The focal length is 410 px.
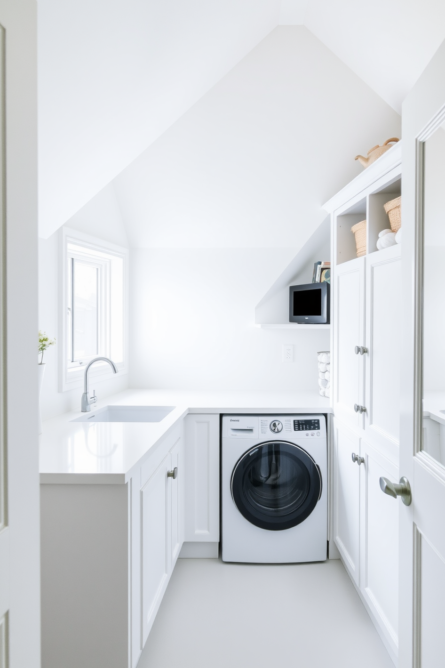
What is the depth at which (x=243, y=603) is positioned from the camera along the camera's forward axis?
6.50 feet

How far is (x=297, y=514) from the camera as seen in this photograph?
90.0 inches

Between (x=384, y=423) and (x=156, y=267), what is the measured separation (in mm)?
1964

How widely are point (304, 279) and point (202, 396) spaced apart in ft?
3.89

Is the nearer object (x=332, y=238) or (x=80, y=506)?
(x=80, y=506)

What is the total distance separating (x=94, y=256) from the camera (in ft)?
8.73

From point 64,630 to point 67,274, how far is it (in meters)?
1.56

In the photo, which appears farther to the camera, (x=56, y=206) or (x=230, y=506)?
(x=230, y=506)

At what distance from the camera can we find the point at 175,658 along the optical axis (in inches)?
65.0

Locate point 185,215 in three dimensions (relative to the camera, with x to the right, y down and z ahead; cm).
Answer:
(-25, -81, 280)

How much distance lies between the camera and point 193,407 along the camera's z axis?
2340 millimetres

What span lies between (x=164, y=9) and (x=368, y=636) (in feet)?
8.46

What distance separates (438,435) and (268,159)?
6.86 ft

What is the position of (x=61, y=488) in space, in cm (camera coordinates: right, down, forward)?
(-54, 51, 136)

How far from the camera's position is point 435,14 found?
4.43 feet

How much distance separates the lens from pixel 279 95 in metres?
2.23

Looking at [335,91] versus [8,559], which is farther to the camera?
[335,91]

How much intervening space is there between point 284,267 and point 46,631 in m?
2.38

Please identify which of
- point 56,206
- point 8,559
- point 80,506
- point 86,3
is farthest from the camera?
point 56,206

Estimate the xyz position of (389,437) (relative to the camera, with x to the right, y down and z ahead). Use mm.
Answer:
(671, 416, 1639)

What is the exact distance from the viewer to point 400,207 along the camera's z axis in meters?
1.68

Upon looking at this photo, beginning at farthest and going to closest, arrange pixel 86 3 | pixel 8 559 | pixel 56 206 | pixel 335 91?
pixel 335 91, pixel 56 206, pixel 86 3, pixel 8 559

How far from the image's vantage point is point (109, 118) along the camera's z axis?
1.65 m
